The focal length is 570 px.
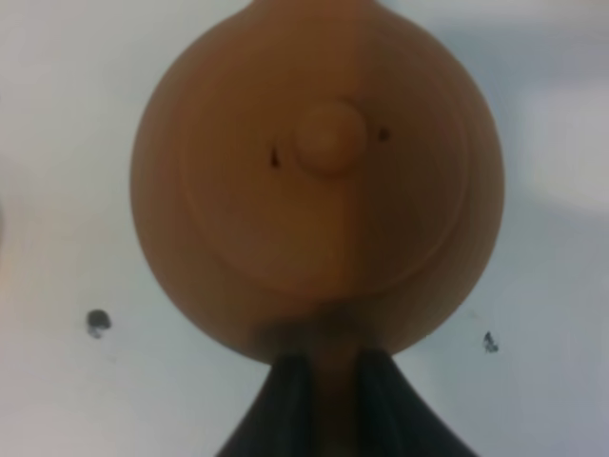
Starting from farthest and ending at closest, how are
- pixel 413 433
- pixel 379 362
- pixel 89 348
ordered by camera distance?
pixel 89 348 > pixel 379 362 > pixel 413 433

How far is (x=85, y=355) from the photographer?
0.231 m

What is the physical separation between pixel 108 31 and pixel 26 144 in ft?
0.202

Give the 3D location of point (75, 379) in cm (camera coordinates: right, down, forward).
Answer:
(-8.9, 5.8, 22.8)

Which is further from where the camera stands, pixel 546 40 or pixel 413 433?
pixel 546 40

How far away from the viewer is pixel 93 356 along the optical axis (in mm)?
231

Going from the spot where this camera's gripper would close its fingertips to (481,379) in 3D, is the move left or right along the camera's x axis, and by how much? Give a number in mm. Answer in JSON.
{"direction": "right", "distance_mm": 73}

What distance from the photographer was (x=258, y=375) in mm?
234

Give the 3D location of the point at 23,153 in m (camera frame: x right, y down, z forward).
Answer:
(-0.117, -0.033, 0.243)

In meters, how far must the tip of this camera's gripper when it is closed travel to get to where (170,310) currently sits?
0.131

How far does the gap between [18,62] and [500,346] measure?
24.2 cm

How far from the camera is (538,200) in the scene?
25.2cm

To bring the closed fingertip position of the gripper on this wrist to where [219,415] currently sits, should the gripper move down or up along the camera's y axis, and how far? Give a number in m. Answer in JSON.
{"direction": "down", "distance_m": 0.042}

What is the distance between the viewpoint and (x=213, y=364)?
9.13 inches

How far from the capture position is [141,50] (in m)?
0.257

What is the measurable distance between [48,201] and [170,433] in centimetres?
10.7

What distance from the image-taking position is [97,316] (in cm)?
23.4

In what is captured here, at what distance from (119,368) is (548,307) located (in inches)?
7.26

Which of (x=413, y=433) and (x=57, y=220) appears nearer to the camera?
(x=413, y=433)

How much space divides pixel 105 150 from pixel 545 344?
21.0 cm

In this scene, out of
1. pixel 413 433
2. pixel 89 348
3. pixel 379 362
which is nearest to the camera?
pixel 413 433

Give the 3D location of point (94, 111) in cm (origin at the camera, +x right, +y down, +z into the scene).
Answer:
(-9.0, -5.2, 24.9)

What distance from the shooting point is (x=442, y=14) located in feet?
0.857

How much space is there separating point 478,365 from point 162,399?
0.134m

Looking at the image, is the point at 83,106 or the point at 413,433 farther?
the point at 83,106

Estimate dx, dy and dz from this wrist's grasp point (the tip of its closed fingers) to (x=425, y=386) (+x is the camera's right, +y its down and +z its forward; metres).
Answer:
(0.048, 0.034, 0.125)

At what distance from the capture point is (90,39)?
0.837 ft
